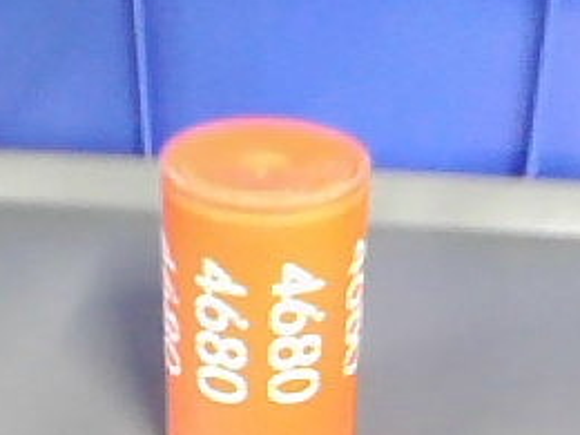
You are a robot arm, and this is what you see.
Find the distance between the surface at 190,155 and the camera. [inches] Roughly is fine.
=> 10
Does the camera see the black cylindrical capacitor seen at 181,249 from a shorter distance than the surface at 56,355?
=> black cylindrical capacitor not found
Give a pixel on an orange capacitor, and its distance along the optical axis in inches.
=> 264,313, 9 inches
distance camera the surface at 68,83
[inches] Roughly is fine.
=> 16
